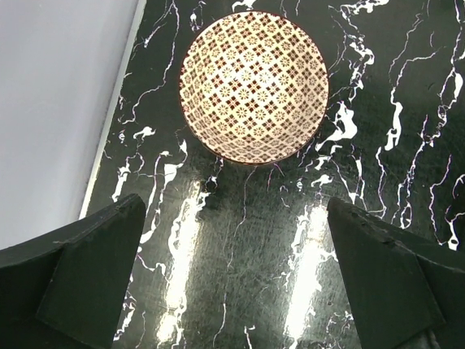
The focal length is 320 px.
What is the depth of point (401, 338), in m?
0.085
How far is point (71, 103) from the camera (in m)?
0.299
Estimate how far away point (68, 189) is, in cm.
32.4
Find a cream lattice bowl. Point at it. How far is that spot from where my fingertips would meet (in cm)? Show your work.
Where the fingertips would meet: pixel (236, 202), depth ≈ 14.9 cm
Cream lattice bowl: pixel (254, 83), depth ≈ 24.2 cm
Forward = object depth - fingertip depth = 24.2 - 14.9 = 9.3 cm
Right of the fingertips ≈ 1.2 cm
Down from the fingertips ≈ -7.9 cm
Straight-line distance = sqrt(forward^2 + right^2 + down^2) = sqrt(9.3^2 + 1.2^2 + (-7.9)^2) = 12.3 cm
